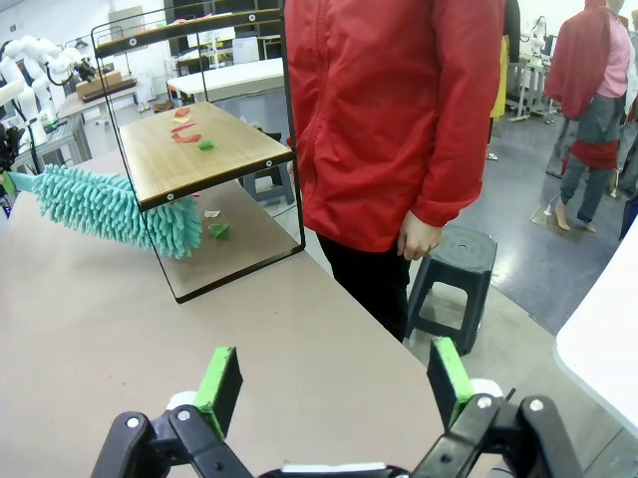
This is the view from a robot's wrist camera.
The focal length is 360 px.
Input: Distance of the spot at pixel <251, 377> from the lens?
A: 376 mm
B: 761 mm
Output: A
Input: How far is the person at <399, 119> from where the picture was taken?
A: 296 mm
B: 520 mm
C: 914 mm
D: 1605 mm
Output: B
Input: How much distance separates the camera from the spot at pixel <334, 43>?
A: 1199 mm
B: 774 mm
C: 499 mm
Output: C
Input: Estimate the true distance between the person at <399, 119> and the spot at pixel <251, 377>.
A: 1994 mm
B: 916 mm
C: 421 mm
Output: C
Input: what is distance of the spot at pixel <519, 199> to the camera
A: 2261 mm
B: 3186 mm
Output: A
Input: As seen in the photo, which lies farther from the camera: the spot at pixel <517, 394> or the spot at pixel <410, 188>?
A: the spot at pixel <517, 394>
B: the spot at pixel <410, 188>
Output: A
